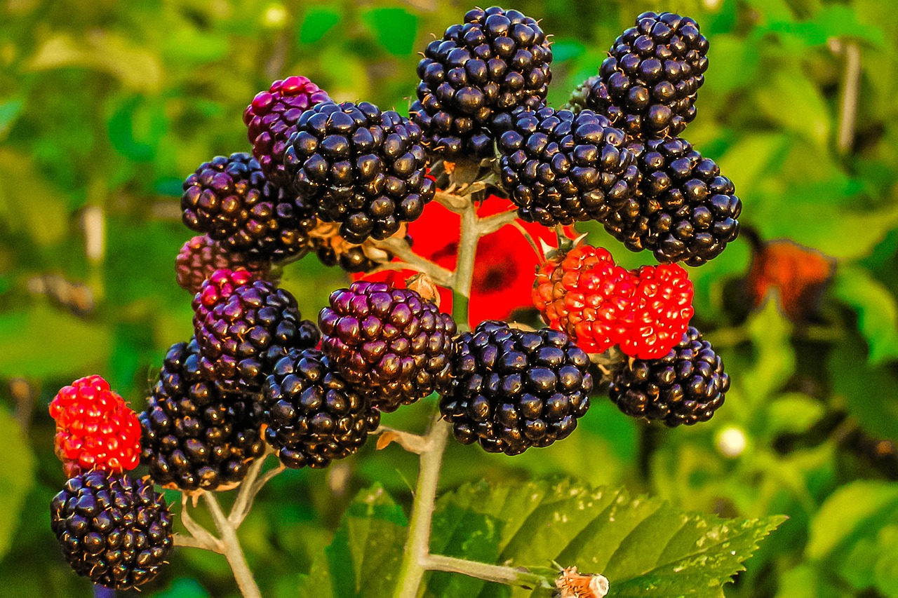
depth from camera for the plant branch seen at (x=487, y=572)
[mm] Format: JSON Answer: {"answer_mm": 163}
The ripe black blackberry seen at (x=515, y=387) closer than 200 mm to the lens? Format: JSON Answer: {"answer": true}
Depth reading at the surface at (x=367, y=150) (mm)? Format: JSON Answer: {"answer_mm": 148}
